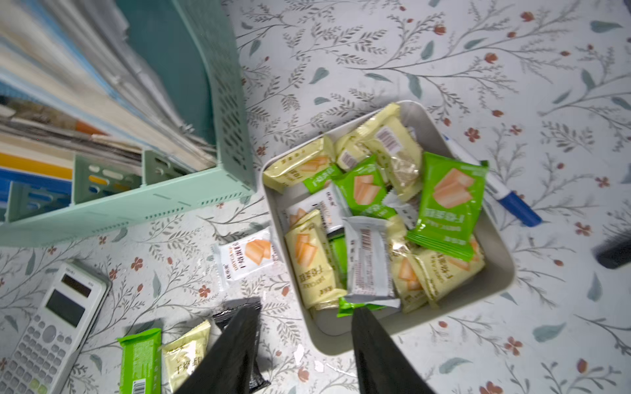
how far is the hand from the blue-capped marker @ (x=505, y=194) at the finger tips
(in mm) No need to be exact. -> Approx. 257 mm
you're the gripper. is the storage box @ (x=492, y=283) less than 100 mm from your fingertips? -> No
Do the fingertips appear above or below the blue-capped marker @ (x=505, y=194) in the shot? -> Below
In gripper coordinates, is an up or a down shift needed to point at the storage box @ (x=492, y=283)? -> Down
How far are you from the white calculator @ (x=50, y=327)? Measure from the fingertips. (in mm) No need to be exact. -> Approx. 383 mm
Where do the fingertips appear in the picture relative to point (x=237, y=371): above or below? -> Above
